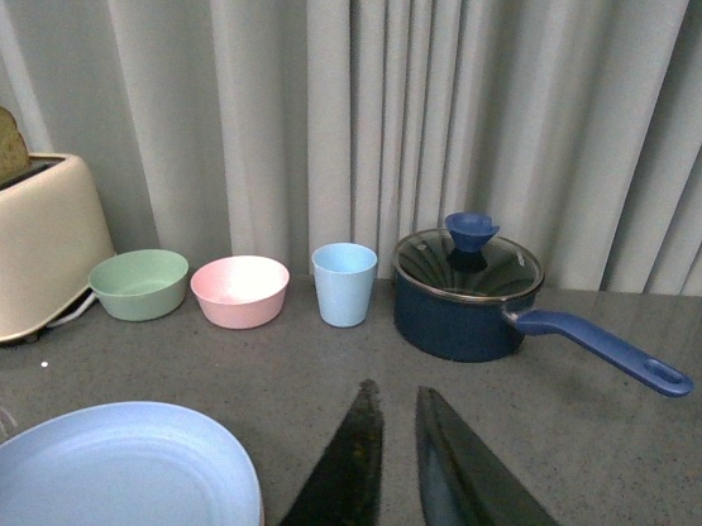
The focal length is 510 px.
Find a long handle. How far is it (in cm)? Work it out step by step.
Pixel: (605, 350)
Edges: (519, 311), (692, 386)
Apparent size = √((692 − 519)² + (386 − 311)²) = 189 px
Physical size ≈ 16.8 cm
Distance from the camera = focal length × physical size / apparent size = 510 × 16.8 / 189 = 45.3 cm
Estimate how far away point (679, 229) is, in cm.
63.0
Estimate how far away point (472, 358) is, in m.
0.547
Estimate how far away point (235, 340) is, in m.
0.576
